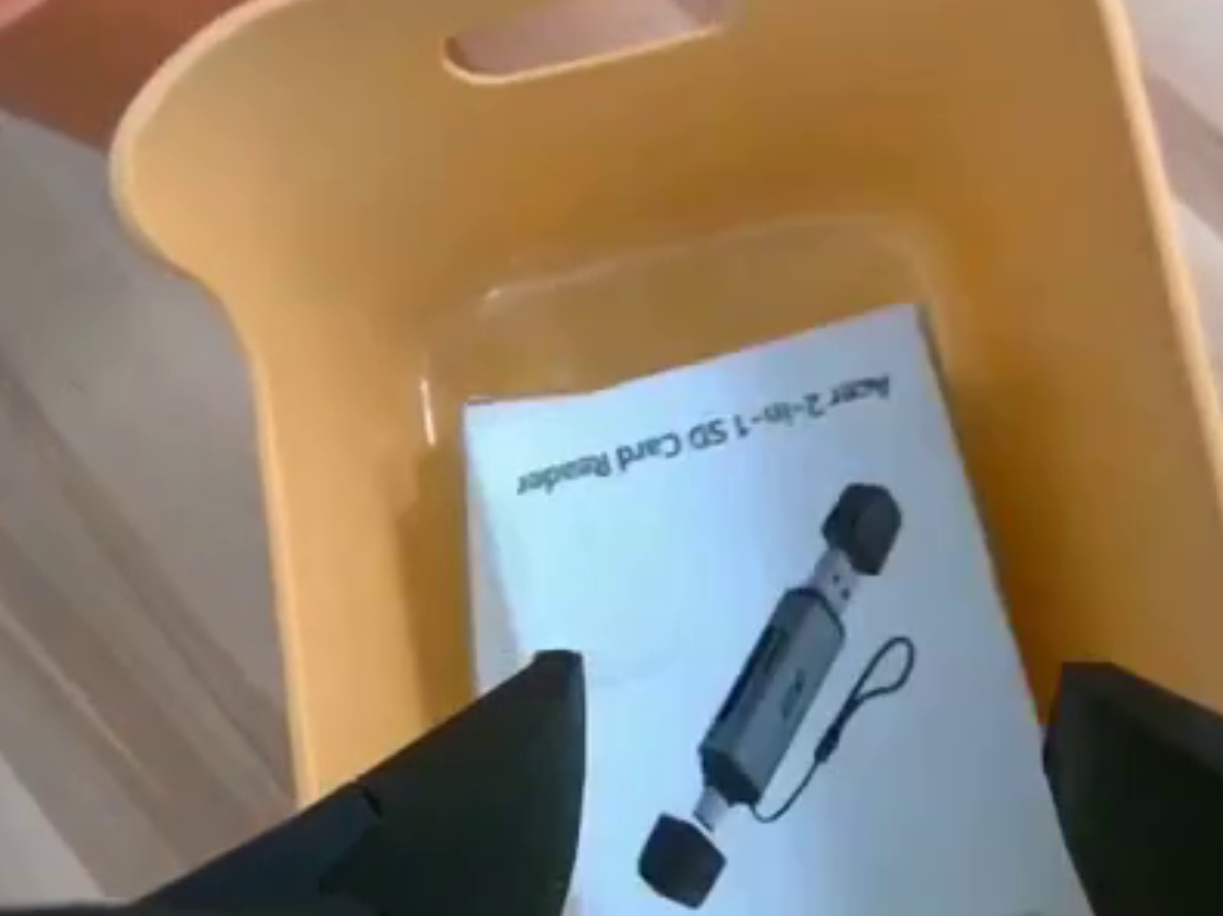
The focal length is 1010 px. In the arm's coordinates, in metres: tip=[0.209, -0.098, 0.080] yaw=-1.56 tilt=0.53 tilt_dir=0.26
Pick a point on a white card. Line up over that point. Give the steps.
White card: at (763, 700)
Where the gripper would land: (856, 684)
Offset right in the picture ≈ -0.017 m
Offset up in the picture ≈ -0.003 m
Picture right, in the arm's axes = (cos(yaw), sin(yaw)) = (cos(-1.56), sin(-1.56)) = (0.011, -1.000)
Picture up, in the arm's axes = (-sin(yaw), cos(yaw)) = (1.000, 0.011)
Move = offset right × picture right + offset up × picture up = -0.017 × (0.011, -1.000) + (-0.003) × (1.000, 0.011) = (-0.003, 0.017) m
Target = tip + move = (0.209, -0.098) + (-0.003, 0.017) = (0.206, -0.081) m
Distance to move = √((-0.003)² + 0.017²) = 0.017 m
Lined up to begin with (within 0.02 m)? 0.017 < 0.02, so yes
